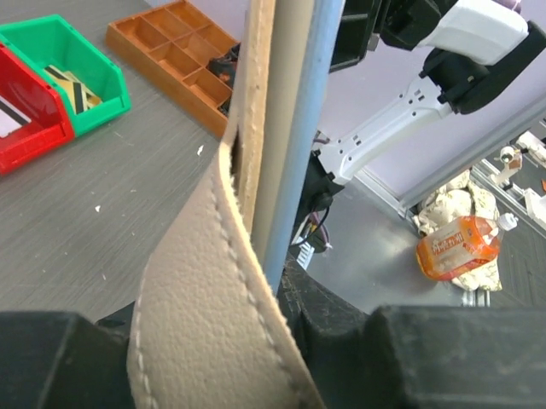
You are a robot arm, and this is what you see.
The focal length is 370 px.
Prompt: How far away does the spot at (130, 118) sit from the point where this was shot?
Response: about 0.641 m

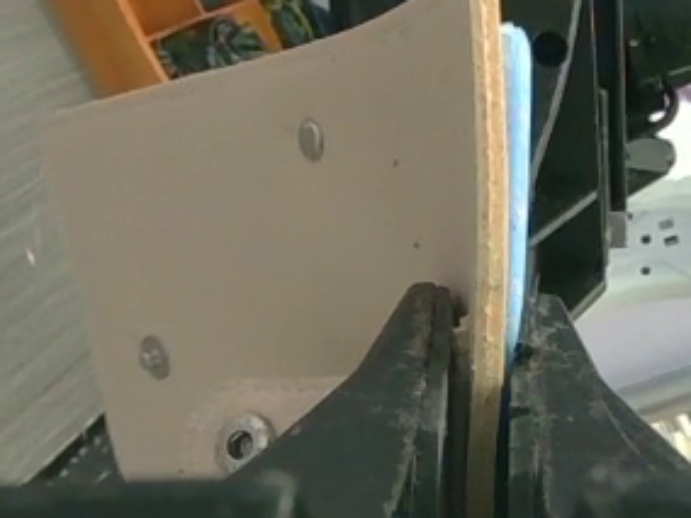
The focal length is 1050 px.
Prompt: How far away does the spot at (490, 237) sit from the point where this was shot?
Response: about 0.128 m

